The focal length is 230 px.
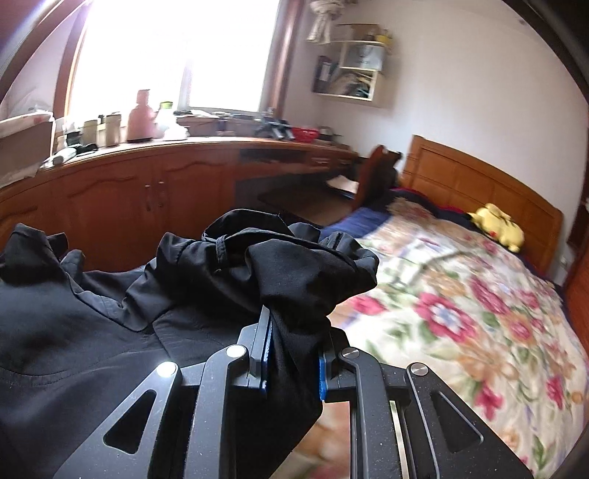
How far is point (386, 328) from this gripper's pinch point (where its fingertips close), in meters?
0.40

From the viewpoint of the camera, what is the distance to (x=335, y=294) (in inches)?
4.71

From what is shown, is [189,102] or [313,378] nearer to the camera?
[313,378]

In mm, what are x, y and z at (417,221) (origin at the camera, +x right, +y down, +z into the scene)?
(666, -169, 1100)

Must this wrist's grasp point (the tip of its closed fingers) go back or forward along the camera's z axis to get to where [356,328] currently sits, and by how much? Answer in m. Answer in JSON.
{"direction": "forward", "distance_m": 0.309}

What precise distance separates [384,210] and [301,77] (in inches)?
47.81

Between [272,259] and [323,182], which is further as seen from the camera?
[323,182]

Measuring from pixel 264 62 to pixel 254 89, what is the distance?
0.767 feet

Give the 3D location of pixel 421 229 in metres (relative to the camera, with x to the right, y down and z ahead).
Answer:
(0.640, -0.117, 1.019)

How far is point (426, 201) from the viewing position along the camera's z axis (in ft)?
4.17

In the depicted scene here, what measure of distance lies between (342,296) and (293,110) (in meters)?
1.78

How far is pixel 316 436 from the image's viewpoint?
24.0 cm

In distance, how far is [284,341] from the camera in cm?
9.5

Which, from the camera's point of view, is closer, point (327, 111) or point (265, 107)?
point (265, 107)

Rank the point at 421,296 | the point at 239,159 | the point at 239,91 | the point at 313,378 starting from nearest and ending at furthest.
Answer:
the point at 313,378
the point at 421,296
the point at 239,159
the point at 239,91

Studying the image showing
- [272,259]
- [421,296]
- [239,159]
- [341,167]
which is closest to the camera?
[272,259]

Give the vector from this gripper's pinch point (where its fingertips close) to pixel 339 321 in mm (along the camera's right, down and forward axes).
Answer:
(93, 103, 322)

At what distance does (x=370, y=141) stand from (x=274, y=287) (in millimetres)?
1853

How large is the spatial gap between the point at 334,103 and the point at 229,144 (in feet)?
4.29

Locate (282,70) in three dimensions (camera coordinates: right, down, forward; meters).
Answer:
(-0.076, -1.255, 1.221)

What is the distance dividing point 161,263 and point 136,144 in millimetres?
843

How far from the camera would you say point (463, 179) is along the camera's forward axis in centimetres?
118.0

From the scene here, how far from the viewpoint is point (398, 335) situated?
1.414ft

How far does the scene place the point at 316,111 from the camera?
1676mm

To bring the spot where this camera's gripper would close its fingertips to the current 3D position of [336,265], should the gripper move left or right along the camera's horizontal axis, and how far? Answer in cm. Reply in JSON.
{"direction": "right", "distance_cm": 2.2}

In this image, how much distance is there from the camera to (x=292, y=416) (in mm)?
86

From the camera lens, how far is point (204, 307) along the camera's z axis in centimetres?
16.0
